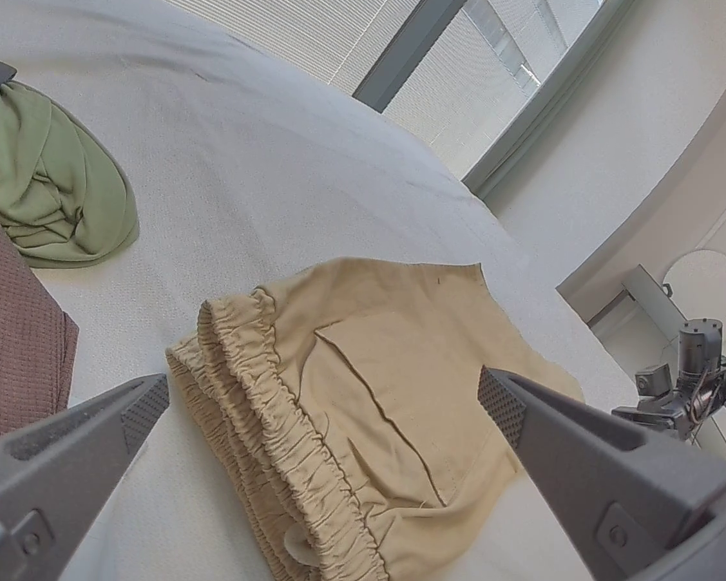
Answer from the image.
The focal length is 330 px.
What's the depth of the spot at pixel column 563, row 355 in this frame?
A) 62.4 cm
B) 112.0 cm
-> A) 62.4 cm
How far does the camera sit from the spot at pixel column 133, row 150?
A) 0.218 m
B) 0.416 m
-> A) 0.218 m
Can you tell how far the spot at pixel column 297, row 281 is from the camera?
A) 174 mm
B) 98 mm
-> A) 174 mm
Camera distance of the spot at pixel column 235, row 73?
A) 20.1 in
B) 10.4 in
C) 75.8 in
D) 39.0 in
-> A) 20.1 in
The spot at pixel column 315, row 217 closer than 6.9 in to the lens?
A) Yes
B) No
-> B) No
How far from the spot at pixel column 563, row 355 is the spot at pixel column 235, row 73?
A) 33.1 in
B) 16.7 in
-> A) 33.1 in
